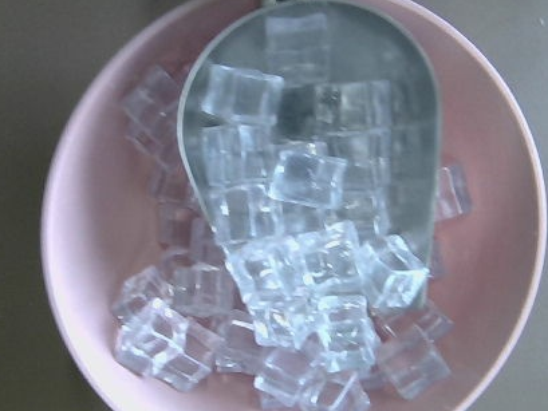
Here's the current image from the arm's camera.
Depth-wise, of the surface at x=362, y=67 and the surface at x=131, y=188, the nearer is the surface at x=362, y=67.
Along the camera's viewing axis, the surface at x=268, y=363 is 26.4 centimeters out.
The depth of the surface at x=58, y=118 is 32.0 centimeters.
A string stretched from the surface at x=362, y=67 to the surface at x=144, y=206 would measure 12.8 centimeters.
